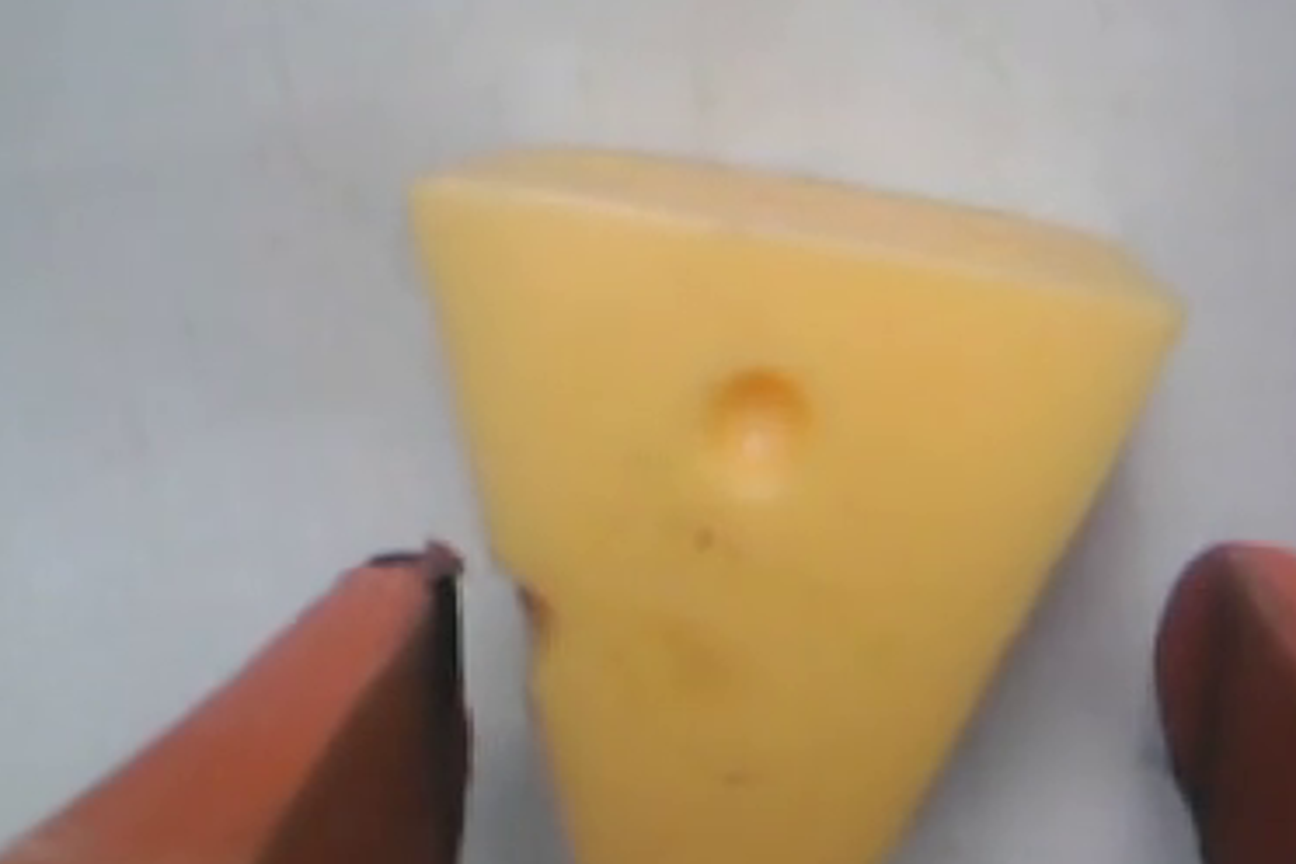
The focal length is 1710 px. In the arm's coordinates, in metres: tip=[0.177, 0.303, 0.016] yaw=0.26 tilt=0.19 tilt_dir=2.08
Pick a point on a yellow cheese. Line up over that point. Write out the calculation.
Yellow cheese: pixel (771, 569)
Spot straight below the gripper: (840, 672)
Error right in the image: about -0.004 m
Error up in the image: about 0.010 m
Image right, in the arm's axes = (cos(yaw), sin(yaw)) = (cos(0.26), sin(0.26)) = (0.966, 0.257)
Image up, in the arm's axes = (-sin(yaw), cos(yaw)) = (-0.257, 0.966)
Move = error right * image right + error up * image up = -0.004 * (0.966, 0.257) + 0.010 * (-0.257, 0.966) = (-0.006, 0.009) m
Goal = tip + move = (0.177, 0.303) + (-0.006, 0.009) = (0.171, 0.312) m
Distance to move = sqrt((-0.006)^2 + 0.009^2) = 0.011 m
Already lined up (within 0.02 m)? 0.011 < 0.02, so yes
